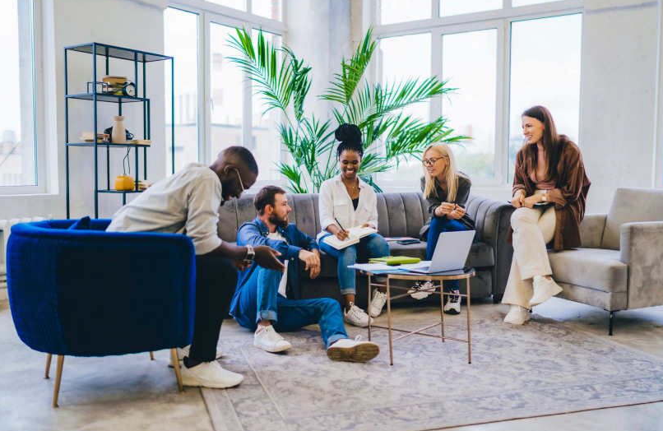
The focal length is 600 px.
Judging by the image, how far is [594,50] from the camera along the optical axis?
5.62 meters

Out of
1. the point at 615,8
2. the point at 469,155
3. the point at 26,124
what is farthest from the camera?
the point at 469,155

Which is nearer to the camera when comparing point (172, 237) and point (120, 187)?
point (172, 237)

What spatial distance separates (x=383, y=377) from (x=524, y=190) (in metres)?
1.94

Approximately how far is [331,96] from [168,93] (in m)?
1.60

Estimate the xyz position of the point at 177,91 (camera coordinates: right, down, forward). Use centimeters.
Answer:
(-154, -123, 592)

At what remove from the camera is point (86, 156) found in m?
4.81

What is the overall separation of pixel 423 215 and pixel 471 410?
8.26 feet

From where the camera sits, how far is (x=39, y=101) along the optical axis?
4.65 metres

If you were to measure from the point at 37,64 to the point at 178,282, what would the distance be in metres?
3.19

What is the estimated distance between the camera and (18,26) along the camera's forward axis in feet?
15.0

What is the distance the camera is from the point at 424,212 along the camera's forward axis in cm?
468

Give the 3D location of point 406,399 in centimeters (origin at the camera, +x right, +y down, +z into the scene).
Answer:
(30, 73, 237)

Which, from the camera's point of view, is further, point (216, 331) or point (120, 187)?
point (120, 187)

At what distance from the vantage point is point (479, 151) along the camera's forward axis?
6542 millimetres

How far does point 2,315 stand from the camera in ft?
12.6

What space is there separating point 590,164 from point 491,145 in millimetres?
1104

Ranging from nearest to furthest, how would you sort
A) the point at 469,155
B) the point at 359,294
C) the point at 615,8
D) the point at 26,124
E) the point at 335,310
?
the point at 335,310 → the point at 359,294 → the point at 26,124 → the point at 615,8 → the point at 469,155

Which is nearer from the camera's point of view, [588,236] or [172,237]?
[172,237]

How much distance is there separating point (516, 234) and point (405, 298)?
860 mm

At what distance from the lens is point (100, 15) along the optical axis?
15.8ft

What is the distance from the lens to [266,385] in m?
2.53

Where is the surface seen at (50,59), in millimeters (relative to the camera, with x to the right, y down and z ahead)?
(-2169, -1203, 4577)
